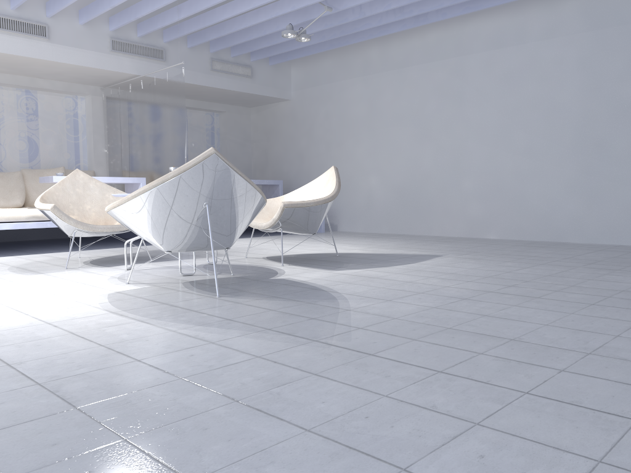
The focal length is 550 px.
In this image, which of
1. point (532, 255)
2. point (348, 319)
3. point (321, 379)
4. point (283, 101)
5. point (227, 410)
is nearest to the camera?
point (227, 410)

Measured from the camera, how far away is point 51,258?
4.67m

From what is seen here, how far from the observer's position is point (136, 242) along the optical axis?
6.19m

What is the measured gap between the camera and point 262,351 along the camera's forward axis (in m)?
1.79

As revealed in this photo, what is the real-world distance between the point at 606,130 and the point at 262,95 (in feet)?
15.2

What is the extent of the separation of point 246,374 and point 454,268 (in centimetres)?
247

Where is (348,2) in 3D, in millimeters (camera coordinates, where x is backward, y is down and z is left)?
(-5644, -2415, -340)

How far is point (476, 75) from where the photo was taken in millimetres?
6306

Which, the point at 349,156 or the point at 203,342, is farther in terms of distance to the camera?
the point at 349,156

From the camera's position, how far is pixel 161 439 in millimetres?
1145

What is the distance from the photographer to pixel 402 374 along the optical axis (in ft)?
5.07

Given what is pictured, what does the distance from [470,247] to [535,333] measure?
337 centimetres

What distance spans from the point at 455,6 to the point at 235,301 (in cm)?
474

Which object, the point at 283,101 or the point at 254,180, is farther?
the point at 283,101

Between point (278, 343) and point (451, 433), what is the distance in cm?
84

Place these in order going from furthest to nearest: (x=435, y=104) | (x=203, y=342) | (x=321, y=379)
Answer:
(x=435, y=104), (x=203, y=342), (x=321, y=379)

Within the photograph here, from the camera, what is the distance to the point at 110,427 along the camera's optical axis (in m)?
1.20

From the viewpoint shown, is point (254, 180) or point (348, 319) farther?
point (254, 180)

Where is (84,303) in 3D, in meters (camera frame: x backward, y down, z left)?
(-2.64, 0.32, 1.12)

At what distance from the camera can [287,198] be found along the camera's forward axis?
472cm

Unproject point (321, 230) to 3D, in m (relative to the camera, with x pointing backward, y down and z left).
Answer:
(-7.60, -0.08, -0.09)

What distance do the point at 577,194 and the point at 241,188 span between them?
4.10m

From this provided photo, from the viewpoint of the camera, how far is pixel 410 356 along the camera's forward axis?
1.72 m
